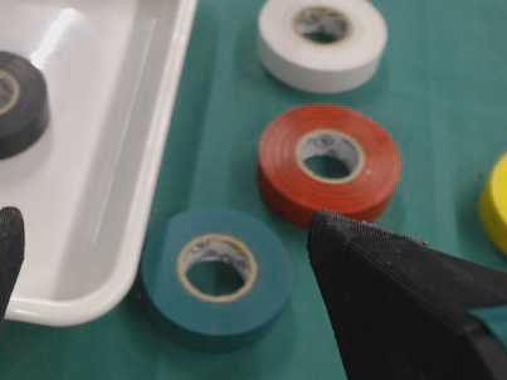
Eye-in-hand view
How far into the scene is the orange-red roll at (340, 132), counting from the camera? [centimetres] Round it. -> About 43 centimetres.
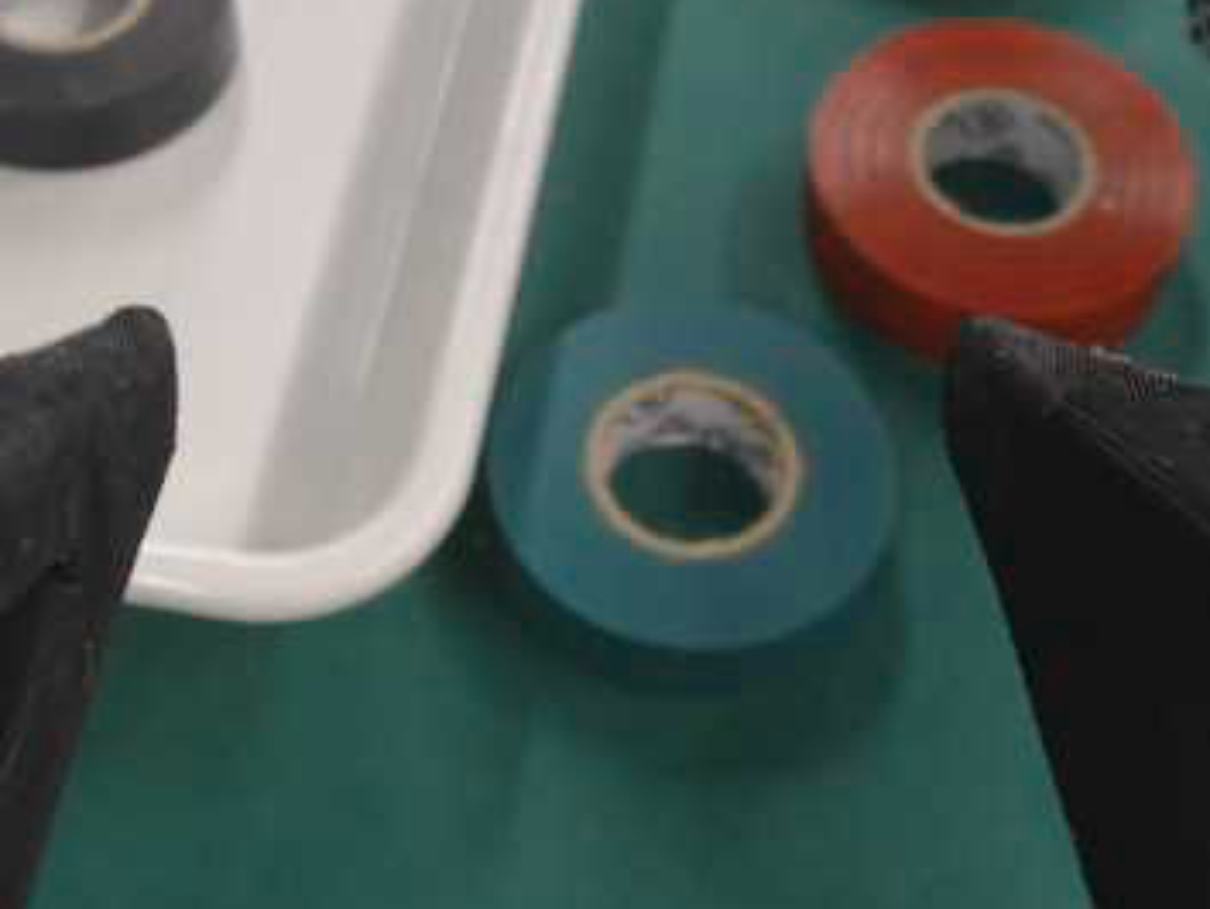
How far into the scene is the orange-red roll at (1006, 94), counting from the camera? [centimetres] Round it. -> About 42 centimetres.
